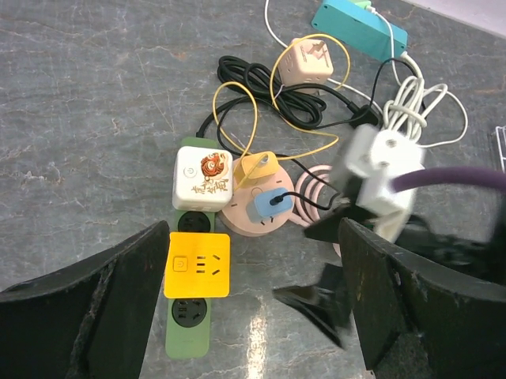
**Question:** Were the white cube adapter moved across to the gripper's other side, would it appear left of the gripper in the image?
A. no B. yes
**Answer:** A

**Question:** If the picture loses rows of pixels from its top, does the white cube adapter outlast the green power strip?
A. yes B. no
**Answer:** B

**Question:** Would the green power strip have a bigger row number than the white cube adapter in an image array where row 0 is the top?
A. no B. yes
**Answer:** B

